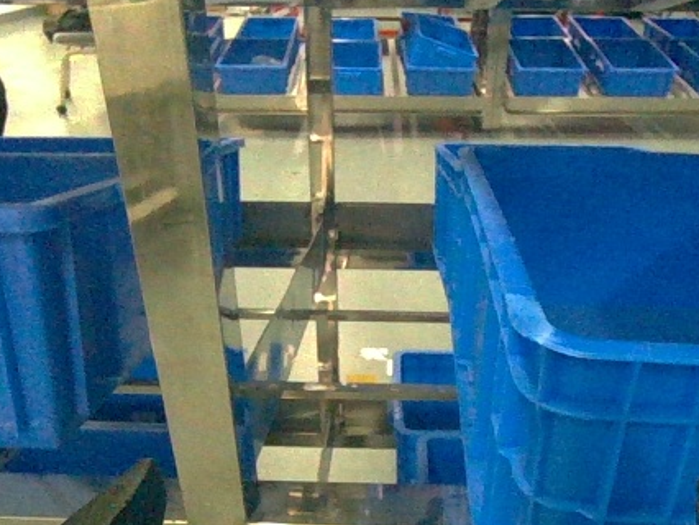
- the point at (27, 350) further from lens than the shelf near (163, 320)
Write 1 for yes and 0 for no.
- 1
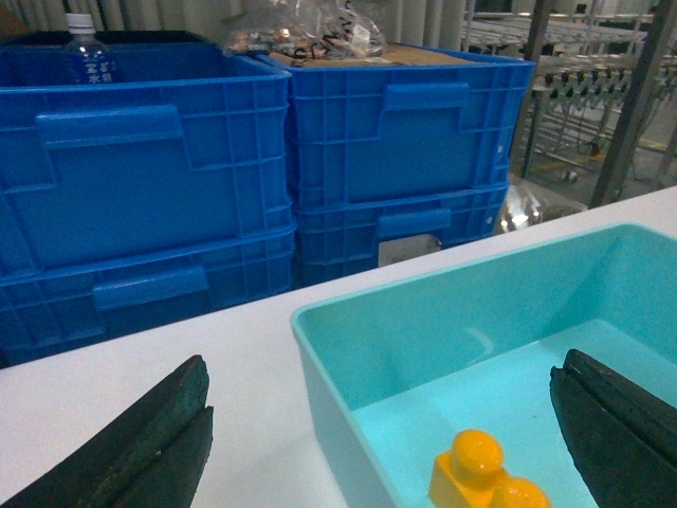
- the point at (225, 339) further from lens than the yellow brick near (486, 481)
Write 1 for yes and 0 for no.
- 1
